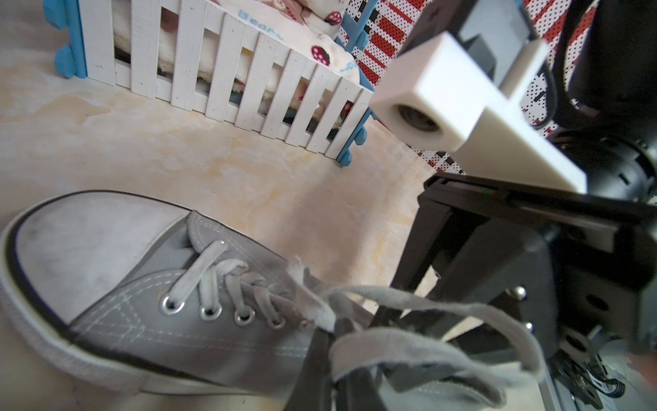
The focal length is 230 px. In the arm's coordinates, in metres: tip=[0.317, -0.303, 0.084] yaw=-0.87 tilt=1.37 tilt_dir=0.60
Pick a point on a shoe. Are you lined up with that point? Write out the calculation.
Shoe: at (149, 300)
Spot straight below the gripper: (332, 333)
Offset right in the picture: about -0.073 m
Offset up in the picture: about 0.012 m
Picture right, in the arm's axes = (cos(yaw), sin(yaw)) = (cos(-0.87), sin(-0.87)) = (0.645, -0.764)
Picture up, in the arm's axes = (-sin(yaw), cos(yaw)) = (0.764, 0.645)
Move = offset right * picture right + offset up * picture up = -0.073 * (0.645, -0.764) + 0.012 * (0.764, 0.645) = (-0.038, 0.064) m
Target = tip + move = (0.317, -0.303) + (-0.038, 0.064) = (0.279, -0.239) m
Length of the move = sqrt((-0.038)^2 + 0.064^2) = 0.074 m
Lined up (within 0.02 m)? 0.074 >= 0.02, so no
